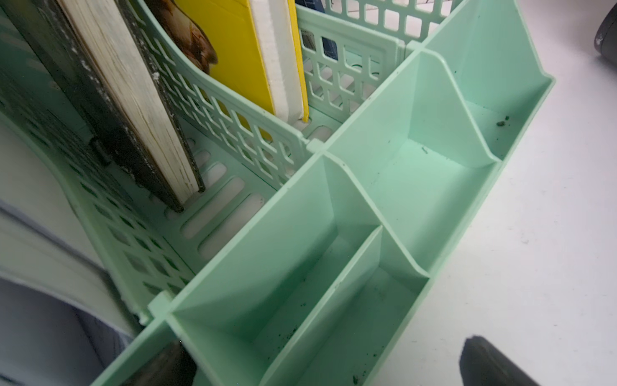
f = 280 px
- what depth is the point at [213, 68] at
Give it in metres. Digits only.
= 0.221
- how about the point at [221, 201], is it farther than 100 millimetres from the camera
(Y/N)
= Y
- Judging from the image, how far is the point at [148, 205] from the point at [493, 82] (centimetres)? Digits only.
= 28.3
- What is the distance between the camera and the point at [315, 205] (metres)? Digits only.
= 0.134
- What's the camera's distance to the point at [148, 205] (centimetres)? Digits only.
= 23.0
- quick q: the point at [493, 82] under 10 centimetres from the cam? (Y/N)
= N
